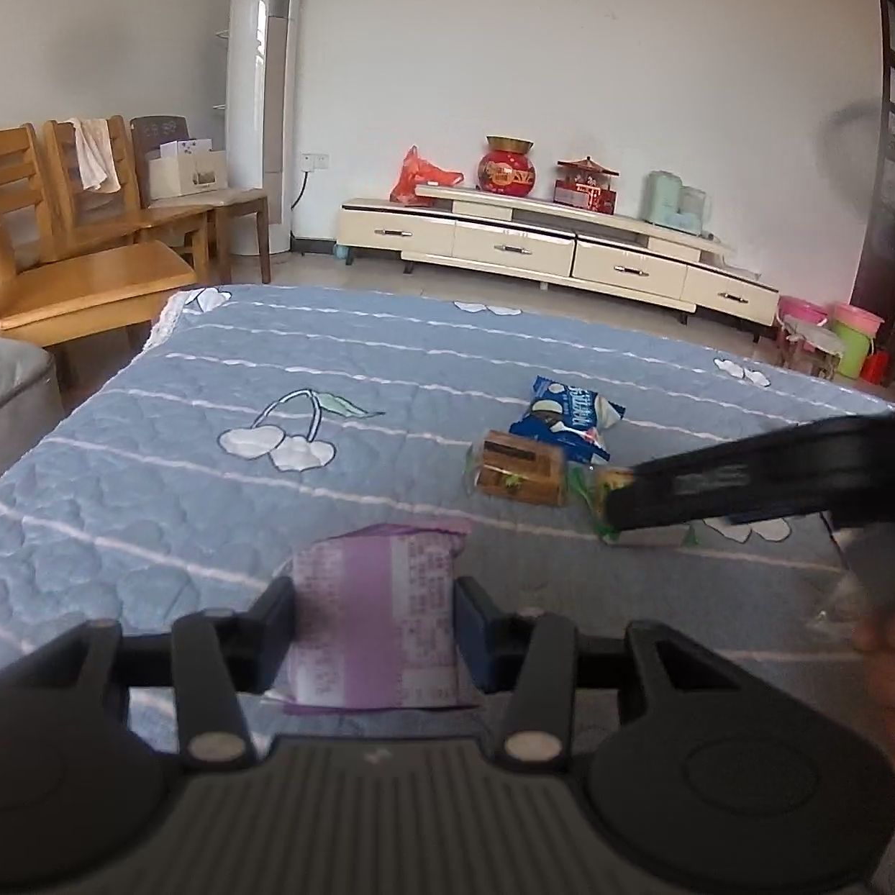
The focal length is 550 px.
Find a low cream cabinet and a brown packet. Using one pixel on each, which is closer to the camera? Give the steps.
Low cream cabinet: at (524, 241), depth: about 243.3 cm
Brown packet: at (520, 468), depth: about 28.0 cm
Compare the depths: 28.0 < 243.3
Closer to the camera: brown packet
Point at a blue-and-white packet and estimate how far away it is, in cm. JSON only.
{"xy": [570, 414], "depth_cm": 31.3}
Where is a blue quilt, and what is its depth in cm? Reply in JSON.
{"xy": [128, 478], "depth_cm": 28.7}
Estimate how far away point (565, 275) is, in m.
2.468
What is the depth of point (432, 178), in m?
2.541
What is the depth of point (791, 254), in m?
2.203
